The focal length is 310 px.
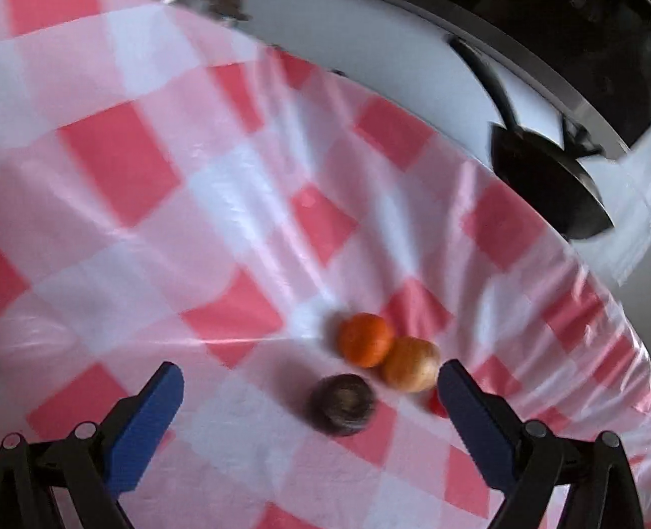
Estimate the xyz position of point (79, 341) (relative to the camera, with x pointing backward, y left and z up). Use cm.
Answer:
(-11.8, 12.5, -3.8)

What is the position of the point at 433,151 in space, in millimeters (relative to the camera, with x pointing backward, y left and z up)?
(-213, -81, 85)

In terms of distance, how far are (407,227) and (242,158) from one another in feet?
0.438

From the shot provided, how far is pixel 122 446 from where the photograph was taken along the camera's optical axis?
5.6 centimetres

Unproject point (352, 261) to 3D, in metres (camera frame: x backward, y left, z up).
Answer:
(-0.249, -0.022, 0.002)

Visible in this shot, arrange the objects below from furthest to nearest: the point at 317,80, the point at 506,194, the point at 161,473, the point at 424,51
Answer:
the point at 424,51 → the point at 317,80 → the point at 506,194 → the point at 161,473

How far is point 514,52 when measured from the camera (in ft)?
1.694

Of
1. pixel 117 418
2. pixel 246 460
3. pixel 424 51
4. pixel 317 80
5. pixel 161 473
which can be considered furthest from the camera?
pixel 424 51

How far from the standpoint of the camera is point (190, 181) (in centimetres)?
14.8

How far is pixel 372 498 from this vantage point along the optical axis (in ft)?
0.464

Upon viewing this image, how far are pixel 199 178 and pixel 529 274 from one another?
0.245 meters

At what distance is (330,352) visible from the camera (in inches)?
8.84

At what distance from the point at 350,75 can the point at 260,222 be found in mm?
753

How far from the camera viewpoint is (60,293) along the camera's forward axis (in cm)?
9.8

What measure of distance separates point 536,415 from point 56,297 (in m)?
0.412

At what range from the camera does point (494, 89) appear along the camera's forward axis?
0.307 m

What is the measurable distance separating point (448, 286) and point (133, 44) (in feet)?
0.900

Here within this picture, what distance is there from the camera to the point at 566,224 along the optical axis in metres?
0.407

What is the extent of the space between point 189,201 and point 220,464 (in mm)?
133

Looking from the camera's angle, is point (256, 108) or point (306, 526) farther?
point (256, 108)

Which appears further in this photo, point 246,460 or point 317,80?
point 317,80

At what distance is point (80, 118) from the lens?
0.089 m
